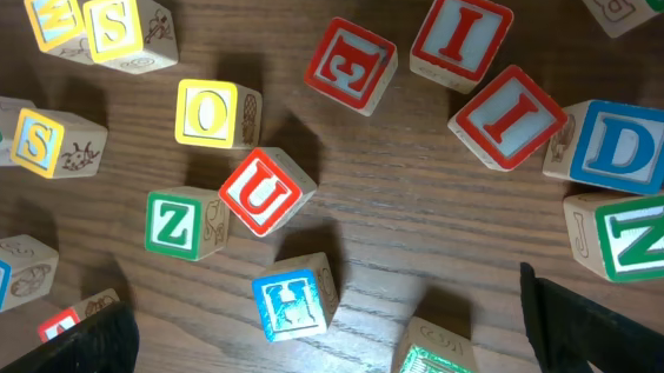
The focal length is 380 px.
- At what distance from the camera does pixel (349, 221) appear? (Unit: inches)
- Roughly 7.6 inches
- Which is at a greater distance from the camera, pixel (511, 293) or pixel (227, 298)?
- Pixel (227, 298)
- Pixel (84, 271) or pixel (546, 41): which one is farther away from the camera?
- Pixel (84, 271)
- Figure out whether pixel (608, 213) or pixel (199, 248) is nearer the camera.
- Pixel (608, 213)
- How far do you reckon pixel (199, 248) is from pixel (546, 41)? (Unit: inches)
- Roughly 7.2 inches
